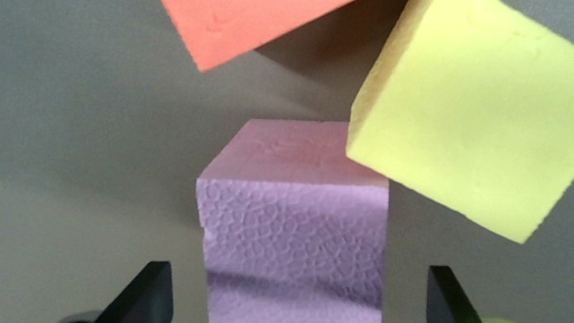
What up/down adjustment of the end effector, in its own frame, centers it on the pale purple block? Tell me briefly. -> About 1.2 inches up.
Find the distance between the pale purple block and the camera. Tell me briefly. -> Looks like 5.3 inches.
